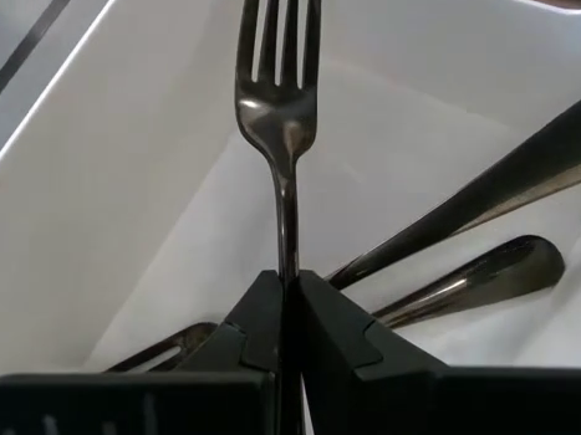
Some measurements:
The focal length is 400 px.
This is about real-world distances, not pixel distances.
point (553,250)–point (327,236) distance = 75 millimeters
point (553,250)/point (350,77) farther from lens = point (350,77)
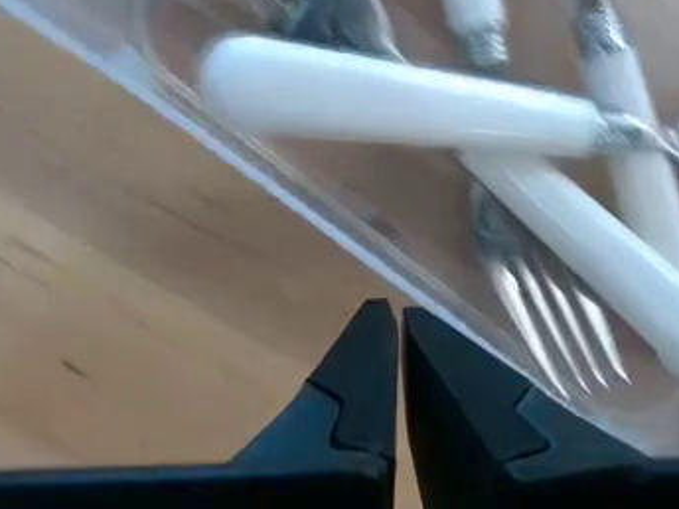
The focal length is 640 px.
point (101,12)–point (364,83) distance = 67 millimeters
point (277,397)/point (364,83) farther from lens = point (277,397)
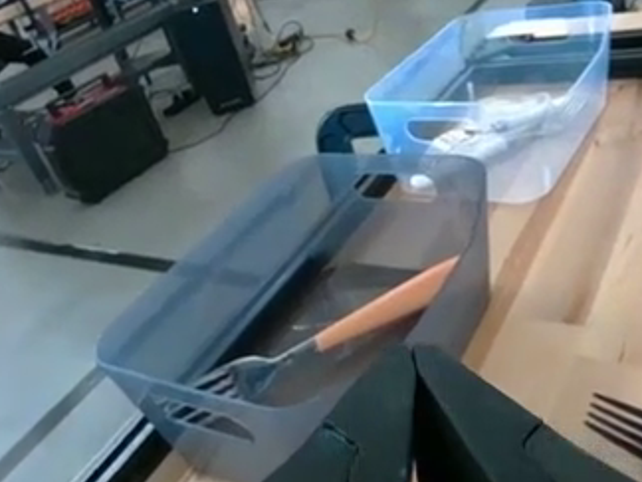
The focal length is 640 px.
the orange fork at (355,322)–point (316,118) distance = 2854 millimeters
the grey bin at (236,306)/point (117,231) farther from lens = point (117,231)
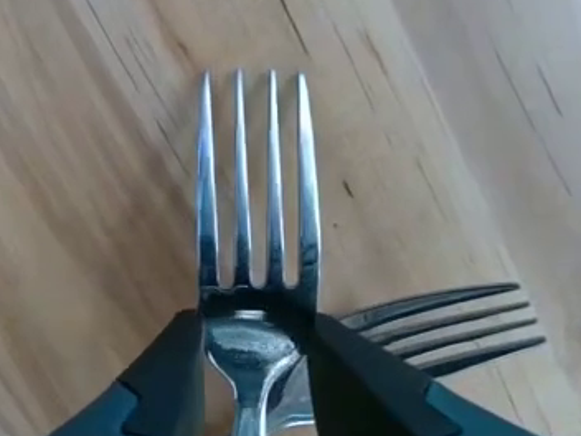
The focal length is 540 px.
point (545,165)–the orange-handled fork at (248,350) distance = 80 millimeters
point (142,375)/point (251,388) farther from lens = point (251,388)
